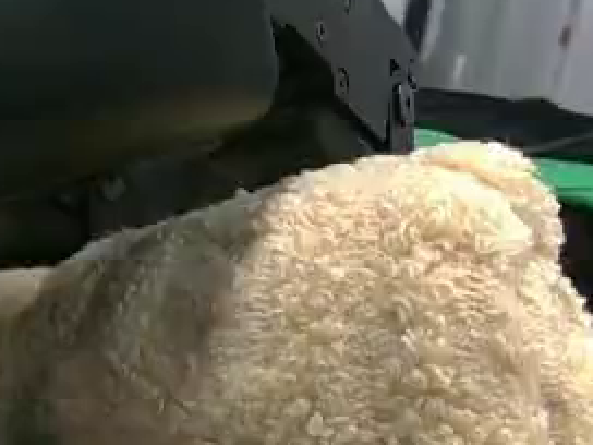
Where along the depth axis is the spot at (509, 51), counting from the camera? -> roughly 1.877 m
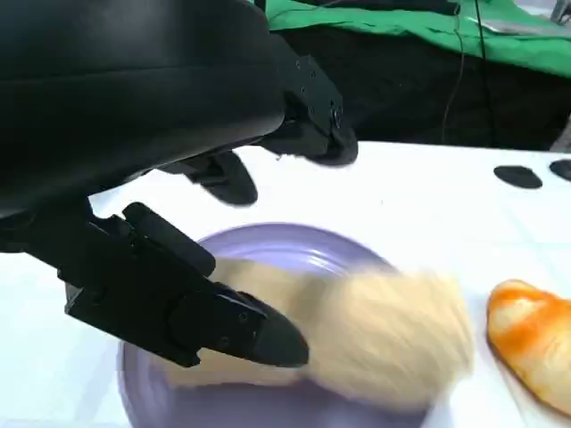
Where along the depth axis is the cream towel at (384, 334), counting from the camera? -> roughly 0.171 m
